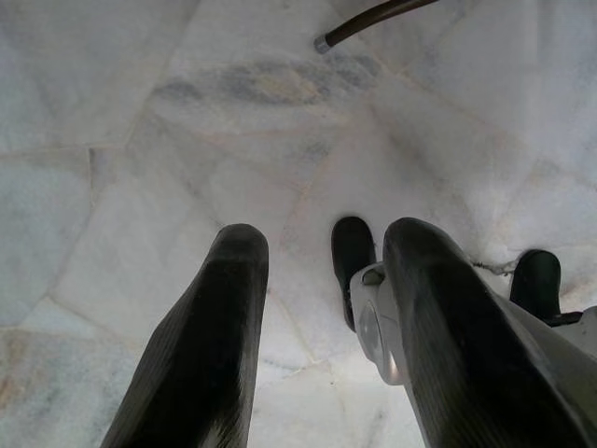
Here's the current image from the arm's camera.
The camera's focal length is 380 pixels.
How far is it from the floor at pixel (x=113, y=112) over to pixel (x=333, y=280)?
approx. 18.5 inches

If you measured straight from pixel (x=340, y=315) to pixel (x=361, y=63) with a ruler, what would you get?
approx. 16.6 inches

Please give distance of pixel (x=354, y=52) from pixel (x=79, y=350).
approx. 27.2 inches

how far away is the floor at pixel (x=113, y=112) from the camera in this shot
approx. 25.4 inches

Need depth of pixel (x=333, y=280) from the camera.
approx. 25.3 inches

